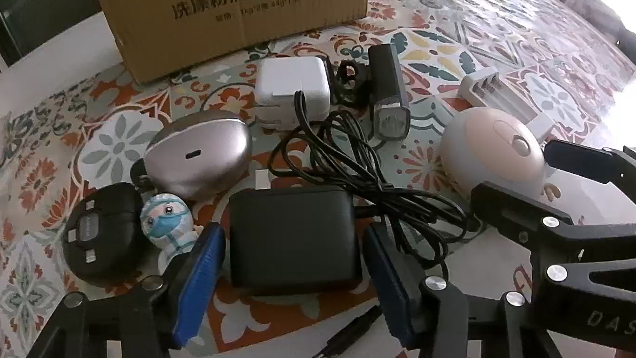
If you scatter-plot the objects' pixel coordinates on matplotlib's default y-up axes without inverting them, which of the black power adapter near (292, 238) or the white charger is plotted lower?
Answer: the white charger
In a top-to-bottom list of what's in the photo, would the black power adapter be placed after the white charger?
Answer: yes
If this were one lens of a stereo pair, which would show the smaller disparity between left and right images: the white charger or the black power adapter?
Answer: the white charger
